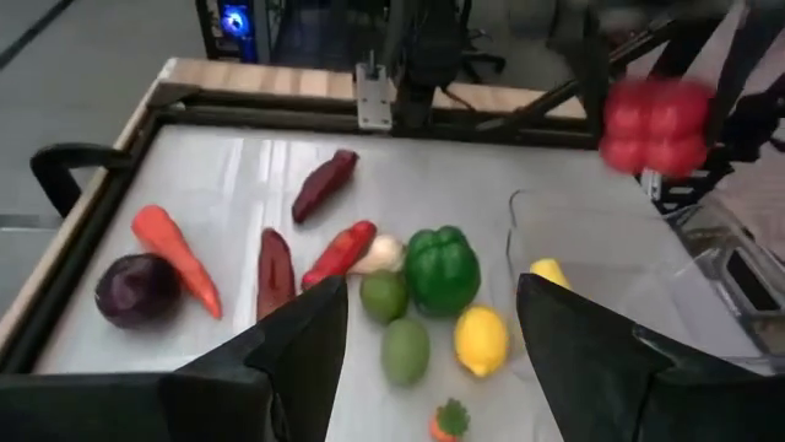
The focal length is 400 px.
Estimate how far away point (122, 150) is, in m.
0.47
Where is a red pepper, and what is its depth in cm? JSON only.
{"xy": [347, 247], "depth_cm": 42.2}
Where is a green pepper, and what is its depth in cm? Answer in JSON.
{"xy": [439, 264], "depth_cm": 37.1}
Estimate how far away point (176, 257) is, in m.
0.39
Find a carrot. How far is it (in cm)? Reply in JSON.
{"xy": [153, 227], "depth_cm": 40.4}
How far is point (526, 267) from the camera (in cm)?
48.1
